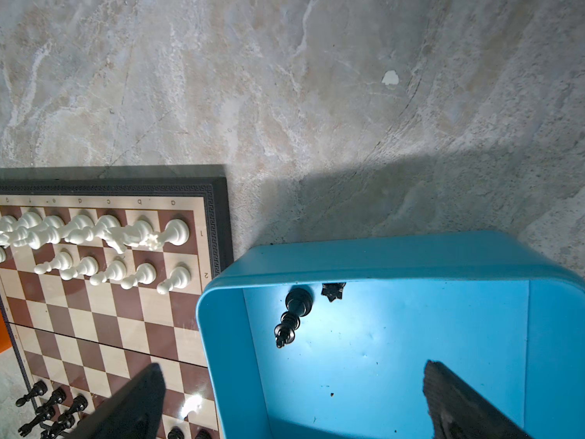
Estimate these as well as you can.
Q1. To slide the blue tray seen at (461, 300) toward the centre of the photo, which side of it should you push on, right or left?
A1. Right.

Q2. Does the black pawn seen at (39, 389) fail to be nearer the camera than the white chessmen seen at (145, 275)?
A2. Yes.

Q3. Suppose a robot must pull the white chessmen, not push it, so it ends up further off-centre in the image. Which side of the white chessmen should the gripper hold, left or right?
A3. Left.

Q4. An arm moving in from the image's left side grabs the first object it reaches horizontally. Which is it, the white chessmen or the black pawn seen at (39, 389)?
A4. The black pawn.

Q5. To back off from the black pawn seen at (39, 389), should the gripper head left or right in the camera's view?
A5. Right.

Q6. Which of the white pawn seen at (179, 278) or the black pawn seen at (39, 389) would a ball rolled straight from the camera at constant speed take longer to hit, if aimed at each in turn?
A6. The black pawn.

